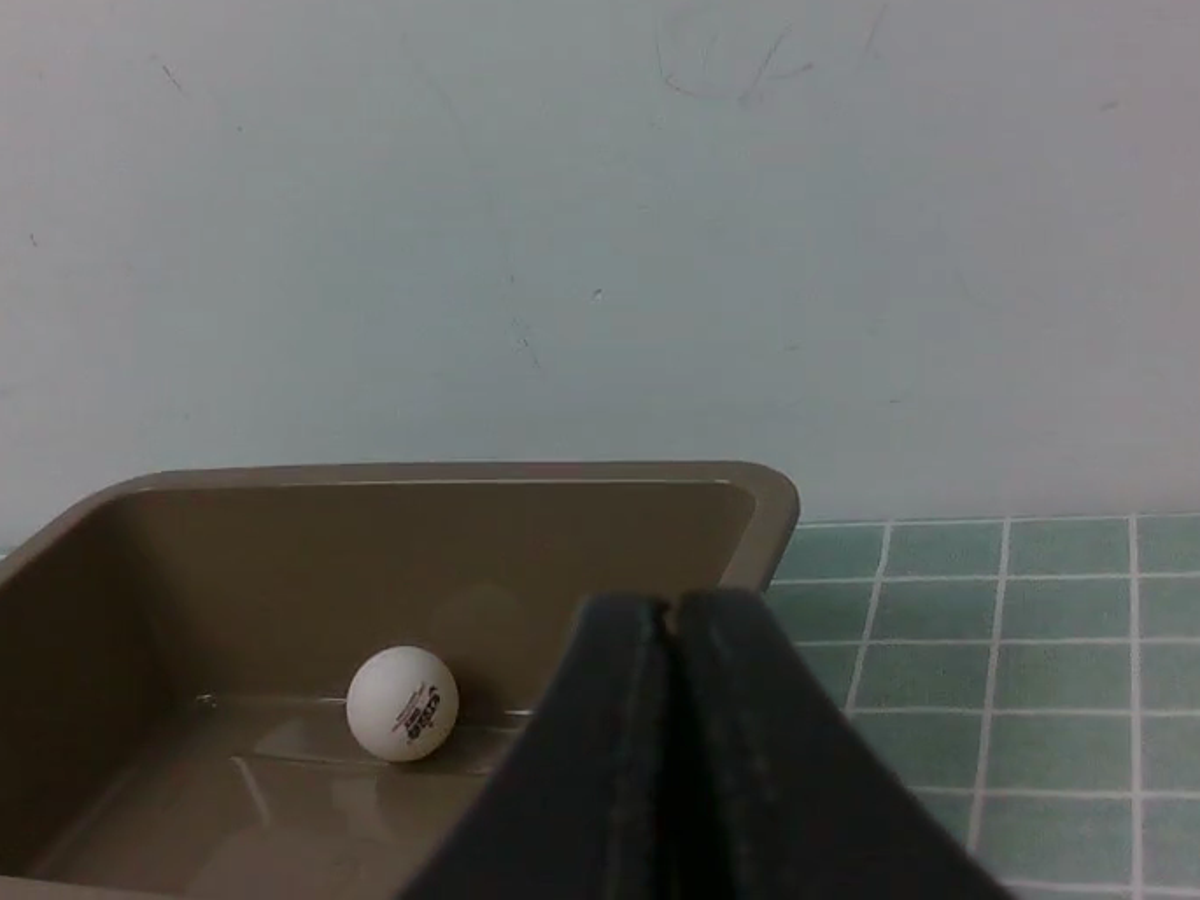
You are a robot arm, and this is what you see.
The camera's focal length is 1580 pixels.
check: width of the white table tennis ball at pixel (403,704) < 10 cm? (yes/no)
Yes

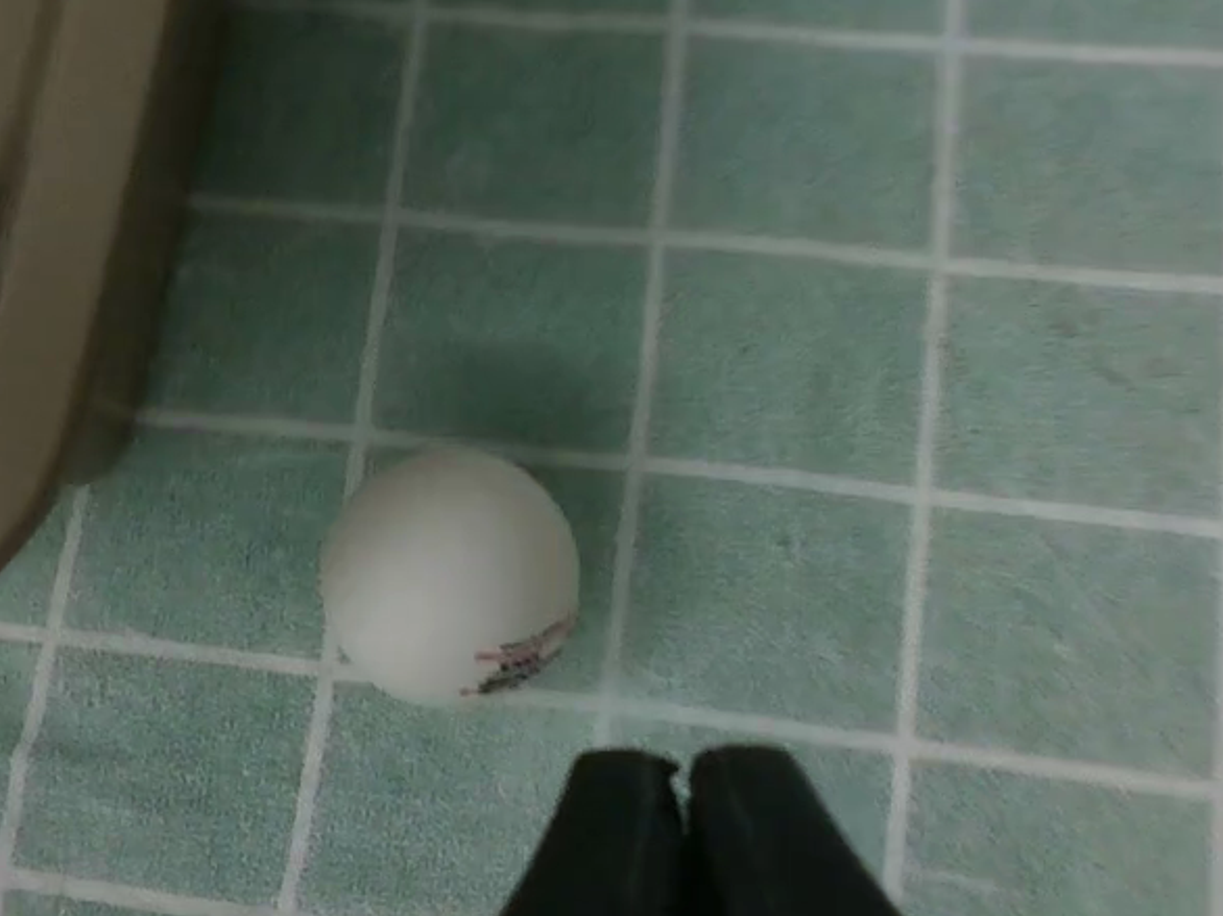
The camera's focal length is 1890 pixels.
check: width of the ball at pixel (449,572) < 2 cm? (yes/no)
No

